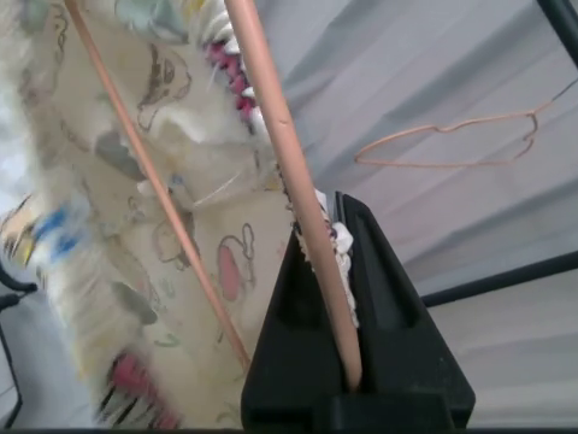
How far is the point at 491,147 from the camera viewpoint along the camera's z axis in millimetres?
1160

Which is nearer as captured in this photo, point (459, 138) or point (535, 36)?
point (535, 36)

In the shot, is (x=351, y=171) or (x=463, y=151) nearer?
(x=463, y=151)

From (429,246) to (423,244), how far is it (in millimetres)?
32

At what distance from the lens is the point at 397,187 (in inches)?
56.68

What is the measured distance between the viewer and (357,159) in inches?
57.55

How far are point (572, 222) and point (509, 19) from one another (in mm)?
563

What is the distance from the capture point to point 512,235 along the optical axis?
1.11m

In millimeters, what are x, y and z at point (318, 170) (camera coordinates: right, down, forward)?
(117, -183, 1546)

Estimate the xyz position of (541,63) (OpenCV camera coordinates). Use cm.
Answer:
(66.5, -40.5, 100.6)

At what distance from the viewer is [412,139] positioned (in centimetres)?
128.9

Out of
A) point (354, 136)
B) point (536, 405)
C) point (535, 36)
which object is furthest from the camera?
point (354, 136)

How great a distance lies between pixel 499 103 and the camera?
111.1cm

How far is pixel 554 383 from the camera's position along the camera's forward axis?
1112 millimetres

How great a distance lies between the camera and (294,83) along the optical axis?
5.250ft

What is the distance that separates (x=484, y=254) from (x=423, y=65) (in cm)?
62.8

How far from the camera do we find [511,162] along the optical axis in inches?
44.41

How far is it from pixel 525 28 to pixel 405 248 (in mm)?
776

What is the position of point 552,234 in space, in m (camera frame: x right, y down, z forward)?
(0.708, 0.047, 1.027)

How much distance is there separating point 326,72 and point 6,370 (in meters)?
1.35

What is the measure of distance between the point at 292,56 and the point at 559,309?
1.29m

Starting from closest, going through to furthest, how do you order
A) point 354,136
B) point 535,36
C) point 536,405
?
point 535,36, point 536,405, point 354,136

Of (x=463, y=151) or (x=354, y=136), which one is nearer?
(x=463, y=151)
